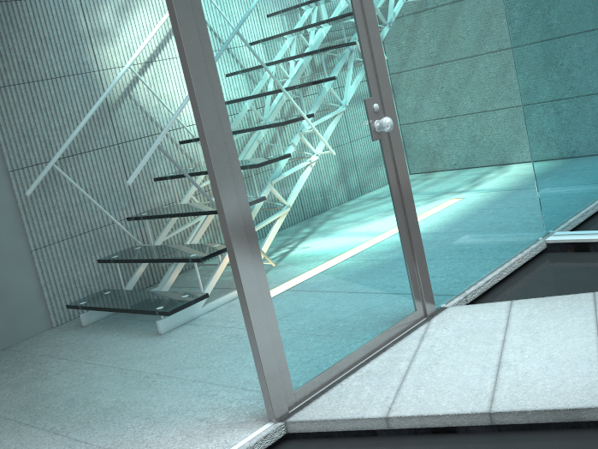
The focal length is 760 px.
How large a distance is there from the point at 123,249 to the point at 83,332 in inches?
22.4

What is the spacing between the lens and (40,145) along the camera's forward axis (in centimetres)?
378

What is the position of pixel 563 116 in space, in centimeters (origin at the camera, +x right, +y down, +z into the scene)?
(111, -45, 321)

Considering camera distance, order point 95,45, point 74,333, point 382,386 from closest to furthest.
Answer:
point 382,386
point 74,333
point 95,45

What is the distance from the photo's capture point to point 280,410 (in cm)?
216

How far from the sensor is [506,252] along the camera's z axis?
3156 mm

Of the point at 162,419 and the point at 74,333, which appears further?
the point at 74,333

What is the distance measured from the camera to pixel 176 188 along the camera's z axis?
14.4ft

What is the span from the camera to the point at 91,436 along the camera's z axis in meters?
2.34

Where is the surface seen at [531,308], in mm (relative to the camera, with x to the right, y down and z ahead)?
(781, 283, 2576)

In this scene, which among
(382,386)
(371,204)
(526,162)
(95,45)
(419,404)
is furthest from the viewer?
(95,45)

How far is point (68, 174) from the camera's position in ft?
12.7

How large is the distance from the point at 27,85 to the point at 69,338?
1.27 meters

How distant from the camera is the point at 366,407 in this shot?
211cm

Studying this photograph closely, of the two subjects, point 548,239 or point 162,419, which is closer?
point 162,419

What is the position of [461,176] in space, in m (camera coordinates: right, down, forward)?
(0.62, -0.19, 2.93)

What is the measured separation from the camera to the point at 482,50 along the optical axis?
3085 mm

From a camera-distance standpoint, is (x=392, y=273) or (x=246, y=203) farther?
(x=392, y=273)

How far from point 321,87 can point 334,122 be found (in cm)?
12

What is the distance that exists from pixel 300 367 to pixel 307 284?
0.24 metres

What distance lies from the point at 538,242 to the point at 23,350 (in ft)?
7.85

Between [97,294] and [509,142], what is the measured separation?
2107 millimetres

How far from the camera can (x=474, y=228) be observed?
2.98 meters
